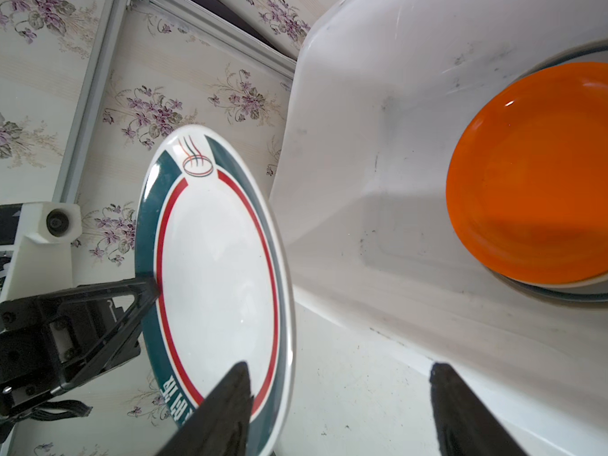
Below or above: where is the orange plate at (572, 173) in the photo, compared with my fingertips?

Above.

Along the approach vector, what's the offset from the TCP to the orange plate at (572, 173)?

0.14 m.

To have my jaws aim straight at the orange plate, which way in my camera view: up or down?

Up.

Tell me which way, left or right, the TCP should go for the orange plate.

Right.

